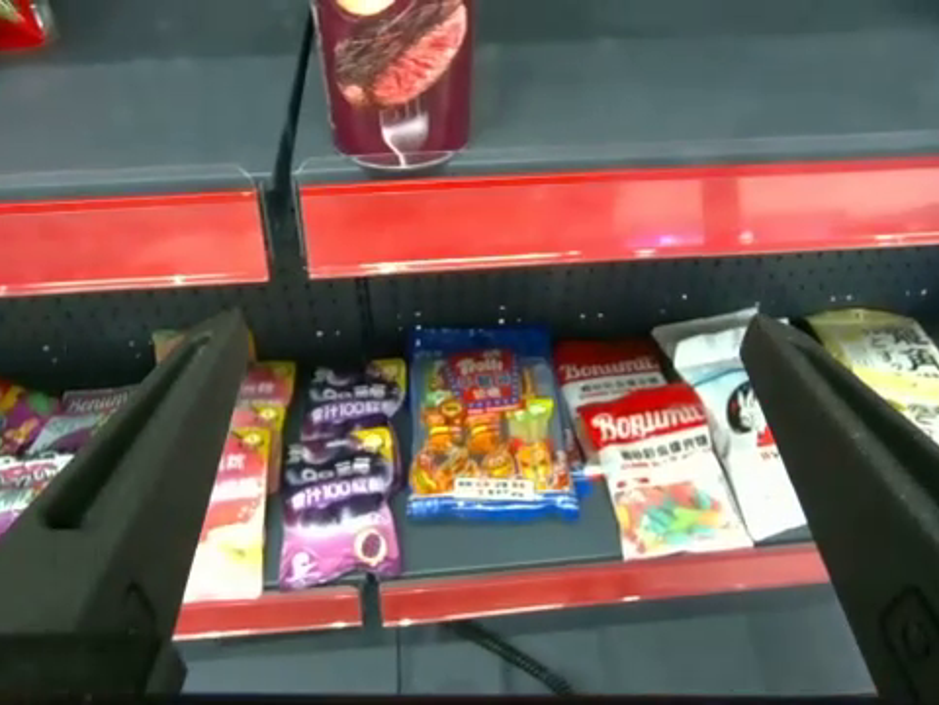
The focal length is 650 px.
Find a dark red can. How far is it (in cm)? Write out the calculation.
Location: (398, 42)
Endpoints: (325, 85), (470, 85)
Span in the image = 470 − 325 = 145 px
True span ≈ 5.9 cm
Distance = focal length × true span ÷ span in the image = 650 × 5.9 ÷ 145 = 26.4 cm
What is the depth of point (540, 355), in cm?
72.6
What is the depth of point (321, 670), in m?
0.901
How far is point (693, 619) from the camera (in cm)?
95.3
